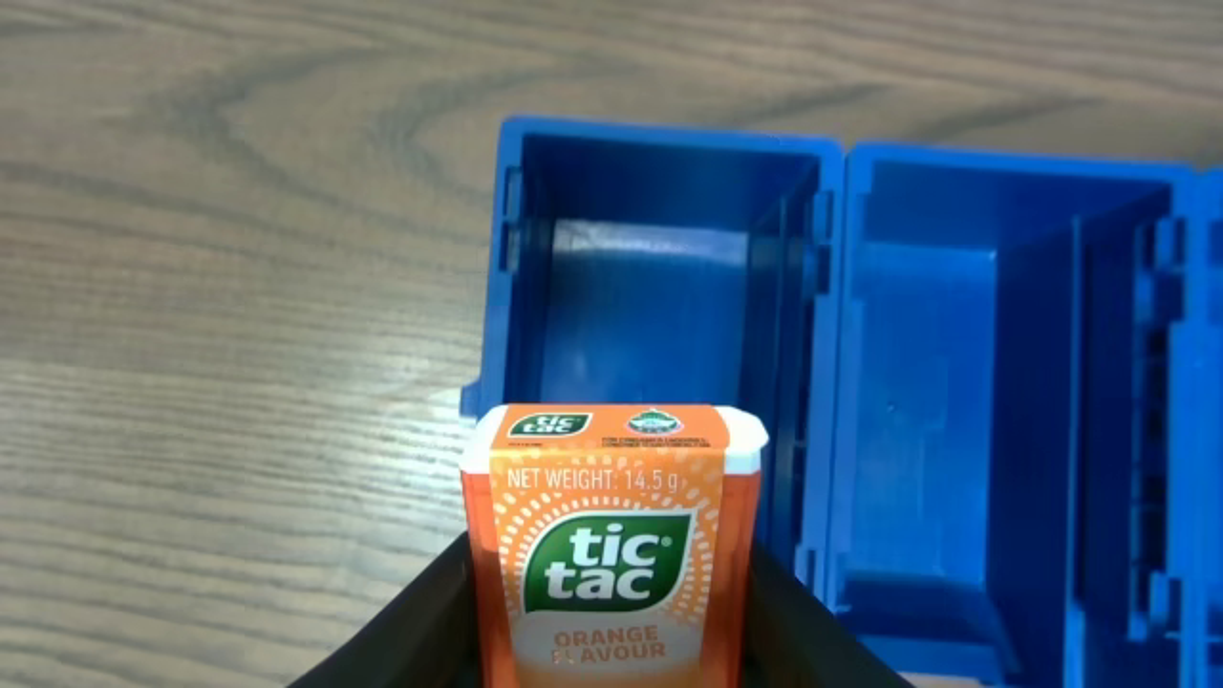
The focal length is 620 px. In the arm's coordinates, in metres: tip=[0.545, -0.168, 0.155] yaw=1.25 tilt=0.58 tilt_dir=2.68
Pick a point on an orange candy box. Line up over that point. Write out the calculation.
Orange candy box: at (616, 547)
Where the gripper would land: (599, 574)
Gap right in the picture: about 0.001 m
Gap up in the picture: about 0.009 m
Picture right, in the arm's axes = (cos(yaw), sin(yaw)) = (cos(1.25), sin(1.25)) = (0.315, 0.949)
Picture up, in the arm's axes = (-sin(yaw), cos(yaw)) = (-0.949, 0.315)
Move = gap right * picture right + gap up * picture up = 0.001 * (0.315, 0.949) + 0.009 * (-0.949, 0.315) = (-0.008, 0.004) m
New position = tip + move = (0.545, -0.168) + (-0.008, 0.004) = (0.537, -0.164) m
Distance to move = sqrt((-0.008)^2 + 0.004^2) = 0.009 m
Lined up before moving (within 0.02 m)? 0.009 < 0.02, so yes
